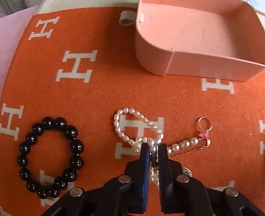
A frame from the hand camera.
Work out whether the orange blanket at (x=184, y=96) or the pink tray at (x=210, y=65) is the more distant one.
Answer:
I'd go with the orange blanket.
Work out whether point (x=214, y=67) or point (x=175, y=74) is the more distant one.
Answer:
I'd go with point (x=175, y=74).
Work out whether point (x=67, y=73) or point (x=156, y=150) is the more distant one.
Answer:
I'd go with point (x=67, y=73).
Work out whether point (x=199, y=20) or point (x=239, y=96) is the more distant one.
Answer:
I'd go with point (x=199, y=20).
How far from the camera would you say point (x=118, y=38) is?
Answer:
Approximately 182mm.
